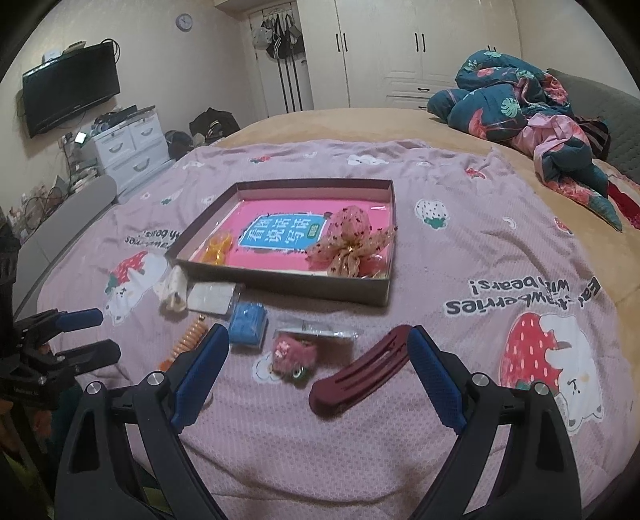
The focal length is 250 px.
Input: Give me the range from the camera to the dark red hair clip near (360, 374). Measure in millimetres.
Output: Approx. 184 millimeters
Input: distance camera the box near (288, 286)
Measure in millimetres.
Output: Approx. 261 millimeters
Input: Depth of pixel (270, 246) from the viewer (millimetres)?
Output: Approx. 346 millimeters
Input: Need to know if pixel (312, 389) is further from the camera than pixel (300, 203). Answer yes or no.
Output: No
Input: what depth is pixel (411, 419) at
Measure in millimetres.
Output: Approx. 150 millimeters
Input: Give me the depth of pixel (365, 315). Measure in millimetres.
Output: Approx. 239 millimeters
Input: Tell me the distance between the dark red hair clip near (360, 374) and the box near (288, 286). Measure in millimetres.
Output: Approx. 121 millimeters
